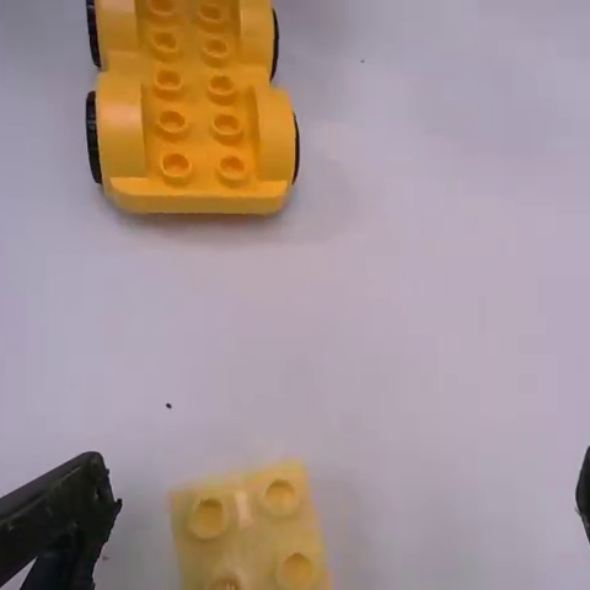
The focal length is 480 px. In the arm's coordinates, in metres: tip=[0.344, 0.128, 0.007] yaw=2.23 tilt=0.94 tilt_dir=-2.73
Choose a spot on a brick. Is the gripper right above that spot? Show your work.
Brick: pixel (252, 530)
Spot straight below the gripper: (310, 487)
Error right in the image ≈ -0.013 m
Error up in the image ≈ -0.010 m
Image right, in the arm's axes = (cos(yaw), sin(yaw)) = (cos(2.23), sin(2.23)) = (-0.612, 0.790)
Image up, in the arm's axes = (-sin(yaw), cos(yaw)) = (-0.790, -0.612)
Move = error right × image right + error up × image up = -0.013 × (-0.612, 0.790) + (-0.010) × (-0.790, -0.612) = (0.016, -0.004) m
Target = tip + move = (0.344, 0.128) + (0.016, -0.004) = (0.360, 0.124) m
Length of the move = √(0.016² + (-0.004)²) = 0.016 m
Lined up (within 0.02 m)? 0.016 < 0.02, so yes
